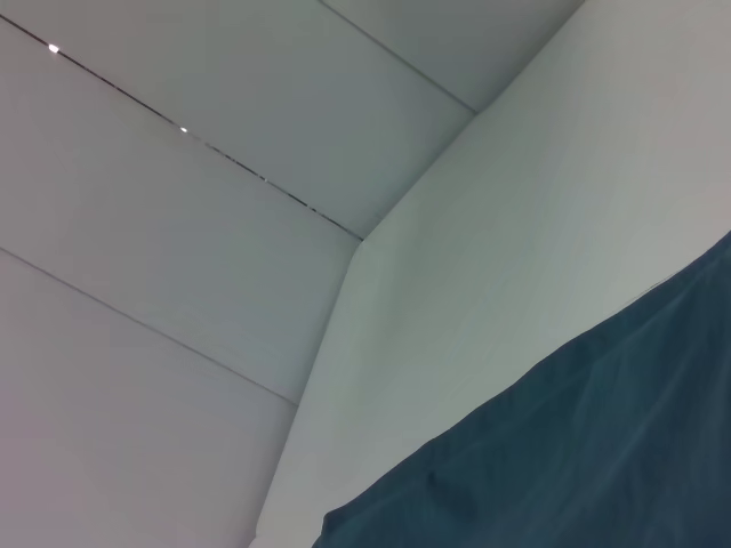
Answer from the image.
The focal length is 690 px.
The point at (351, 202) and the shirt at (593, 457) differ in depth, and the closer of them is the shirt at (593, 457).
The point at (392, 192) sits 1225 millimeters from the camera.
Between the point at (101, 117) and the point at (120, 453), the one closer to the camera is the point at (120, 453).
For the point at (553, 211) versus the point at (113, 303), closer to the camera is the point at (553, 211).
Along the camera's viewing axis, the point at (226, 438) is 1008 millimeters out.
